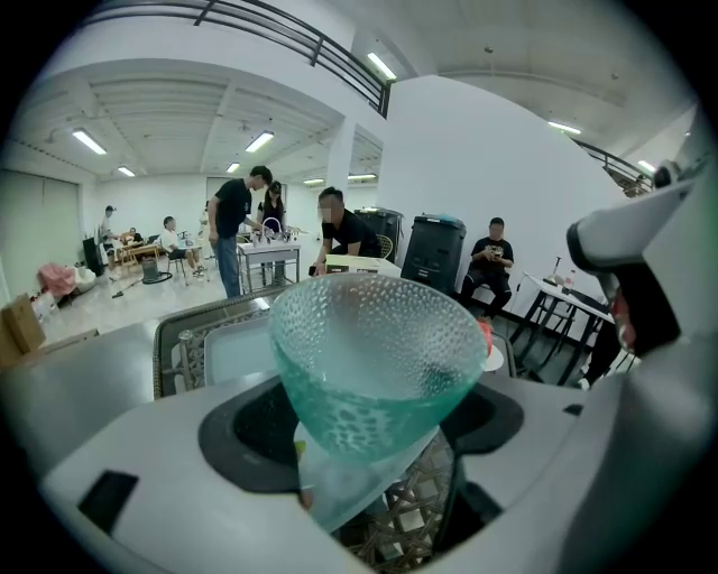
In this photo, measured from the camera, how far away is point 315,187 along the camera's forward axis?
528.2cm

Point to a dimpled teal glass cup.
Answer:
[376,363]

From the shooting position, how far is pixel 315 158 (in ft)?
12.971

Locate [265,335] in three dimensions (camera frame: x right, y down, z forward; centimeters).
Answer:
(-18.7, 9.6, 29.8)

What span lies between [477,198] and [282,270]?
292.8 cm

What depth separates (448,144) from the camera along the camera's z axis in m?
1.862

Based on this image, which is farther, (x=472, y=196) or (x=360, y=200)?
(x=360, y=200)

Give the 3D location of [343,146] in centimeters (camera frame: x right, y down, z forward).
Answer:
(-24.3, -193.3, 193.5)

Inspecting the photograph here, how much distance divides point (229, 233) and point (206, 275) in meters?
2.048

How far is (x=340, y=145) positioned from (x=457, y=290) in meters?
2.648

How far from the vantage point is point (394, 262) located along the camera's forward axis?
7.489 feet

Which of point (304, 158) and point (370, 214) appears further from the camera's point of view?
point (304, 158)

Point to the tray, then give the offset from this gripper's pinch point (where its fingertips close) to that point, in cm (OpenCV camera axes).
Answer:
(241,343), offset (-22.7, 5.1, 15.4)

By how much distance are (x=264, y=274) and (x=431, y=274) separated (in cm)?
197.9

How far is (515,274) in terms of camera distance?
1794 mm

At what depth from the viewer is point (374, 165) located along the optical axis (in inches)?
154.80

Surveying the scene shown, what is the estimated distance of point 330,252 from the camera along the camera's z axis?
1.559 metres

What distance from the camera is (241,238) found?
2826mm

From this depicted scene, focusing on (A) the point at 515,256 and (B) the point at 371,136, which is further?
(B) the point at 371,136
